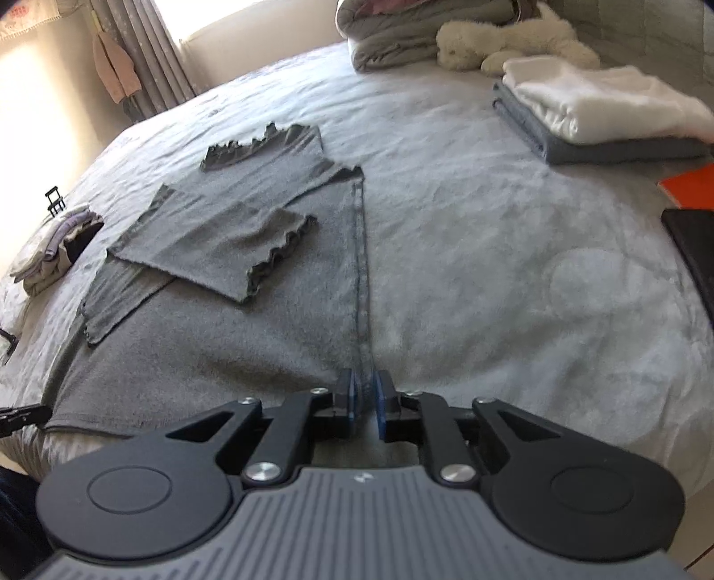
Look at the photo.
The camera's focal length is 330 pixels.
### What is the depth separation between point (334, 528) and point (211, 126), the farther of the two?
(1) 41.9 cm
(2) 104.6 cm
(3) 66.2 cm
3

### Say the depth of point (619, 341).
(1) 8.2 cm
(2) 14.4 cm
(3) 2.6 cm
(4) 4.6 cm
2

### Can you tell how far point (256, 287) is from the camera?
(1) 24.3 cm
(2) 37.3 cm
1

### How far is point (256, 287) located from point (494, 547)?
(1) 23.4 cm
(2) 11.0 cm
1

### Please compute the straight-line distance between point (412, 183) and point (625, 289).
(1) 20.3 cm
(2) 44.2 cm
1

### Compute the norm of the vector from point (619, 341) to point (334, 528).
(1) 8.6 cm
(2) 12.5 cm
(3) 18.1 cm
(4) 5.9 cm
3

